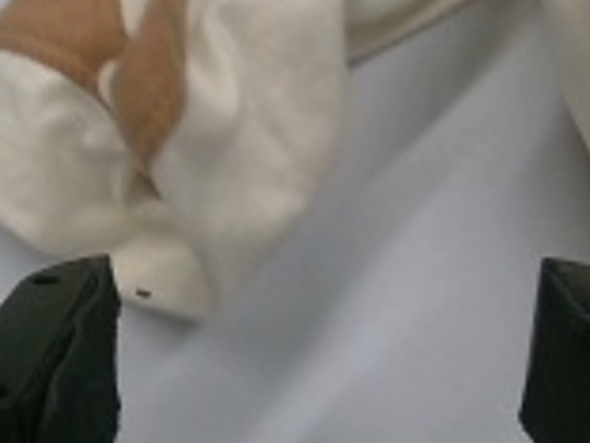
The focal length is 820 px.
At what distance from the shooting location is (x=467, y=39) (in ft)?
0.650

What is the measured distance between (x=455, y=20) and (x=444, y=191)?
52 mm

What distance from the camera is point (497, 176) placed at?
0.570 ft

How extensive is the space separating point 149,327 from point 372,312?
0.136ft

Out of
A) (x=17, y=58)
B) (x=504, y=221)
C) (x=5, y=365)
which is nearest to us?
(x=5, y=365)

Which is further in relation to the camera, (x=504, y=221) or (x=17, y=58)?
(x=504, y=221)

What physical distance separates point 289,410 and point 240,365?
1.2 cm

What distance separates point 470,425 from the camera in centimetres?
14.0

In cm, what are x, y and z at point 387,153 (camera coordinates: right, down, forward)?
(1.9, -1.4, 17.6)

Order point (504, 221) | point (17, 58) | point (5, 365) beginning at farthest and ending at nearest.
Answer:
point (504, 221) → point (17, 58) → point (5, 365)

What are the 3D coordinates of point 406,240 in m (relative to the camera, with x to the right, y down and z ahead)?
(0.022, 0.004, 0.163)

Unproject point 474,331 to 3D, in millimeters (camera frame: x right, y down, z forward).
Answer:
(33, 20, 152)

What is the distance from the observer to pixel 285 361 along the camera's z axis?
14.6cm

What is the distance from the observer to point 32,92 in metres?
0.128

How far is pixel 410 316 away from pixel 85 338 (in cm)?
8.3

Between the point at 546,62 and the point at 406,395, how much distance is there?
9.3 centimetres

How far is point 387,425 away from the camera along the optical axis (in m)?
0.139

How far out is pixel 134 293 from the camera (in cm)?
14.2

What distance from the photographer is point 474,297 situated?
0.156 meters

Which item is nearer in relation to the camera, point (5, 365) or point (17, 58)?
point (5, 365)

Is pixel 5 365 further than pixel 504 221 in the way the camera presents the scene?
No

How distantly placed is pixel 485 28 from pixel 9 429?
6.42 inches

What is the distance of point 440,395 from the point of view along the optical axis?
14.4 centimetres
